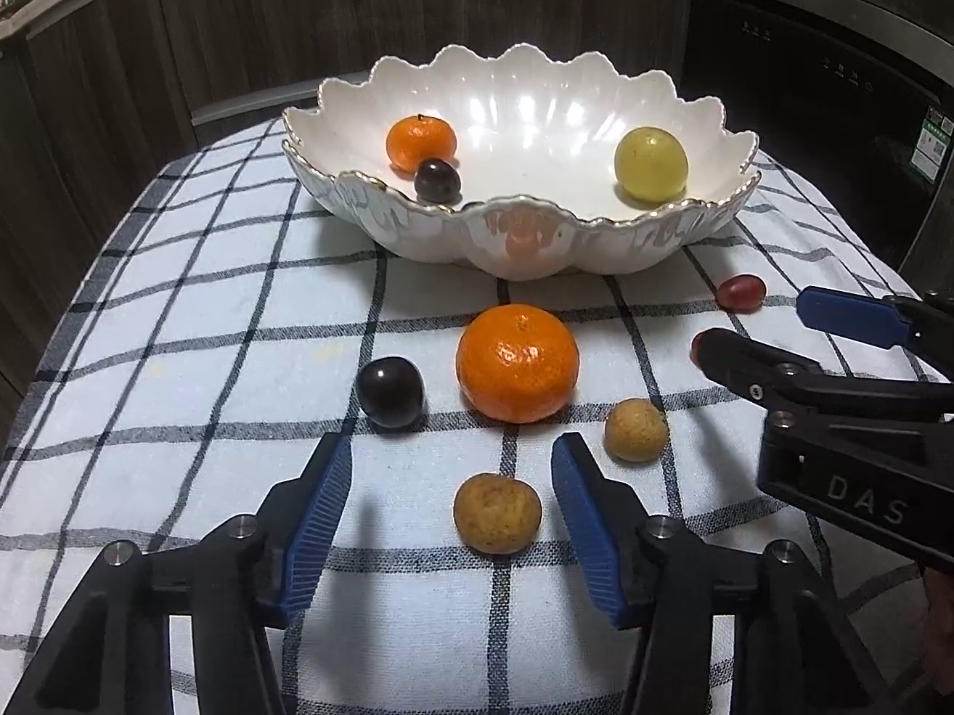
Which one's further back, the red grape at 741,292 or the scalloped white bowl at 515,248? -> The red grape
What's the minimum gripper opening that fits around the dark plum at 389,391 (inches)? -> 0.9 in
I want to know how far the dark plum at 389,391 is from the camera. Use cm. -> 15.0 cm
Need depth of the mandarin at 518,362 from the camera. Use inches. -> 5.7 in
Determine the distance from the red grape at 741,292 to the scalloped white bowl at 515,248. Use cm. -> 12.8 cm
